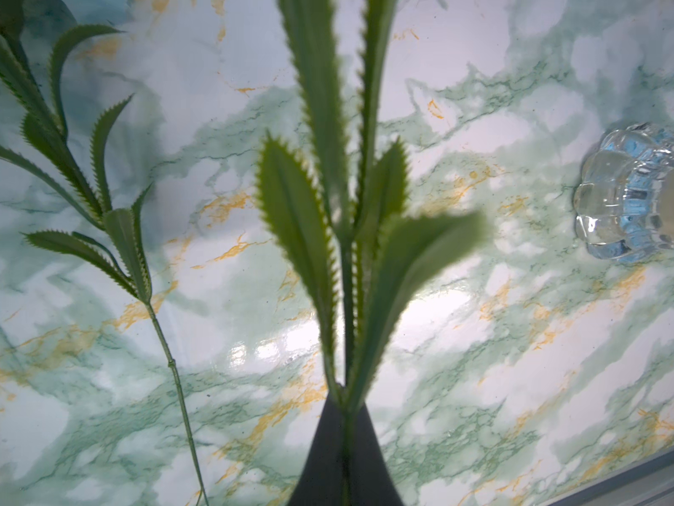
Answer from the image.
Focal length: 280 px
The camera is separated from the spot at pixel (183, 105) by 0.135 m.
The estimated depth of the spot at pixel (475, 352) from the camera is 0.209 m.
The spot at pixel (415, 196) has a depth from the camera of 0.171 m.
